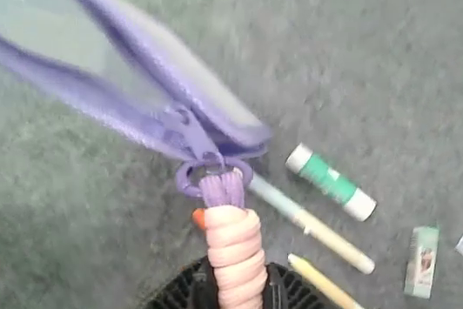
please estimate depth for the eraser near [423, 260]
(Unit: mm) The depth is 336 mm.
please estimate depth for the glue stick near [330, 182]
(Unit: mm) The depth is 338 mm.
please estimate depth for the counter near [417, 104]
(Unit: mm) The depth is 370 mm.
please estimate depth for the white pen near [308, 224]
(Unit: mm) The depth is 333 mm.
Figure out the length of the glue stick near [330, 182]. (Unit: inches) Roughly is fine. It comes to about 3 in.
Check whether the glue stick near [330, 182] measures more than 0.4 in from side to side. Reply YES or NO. YES.
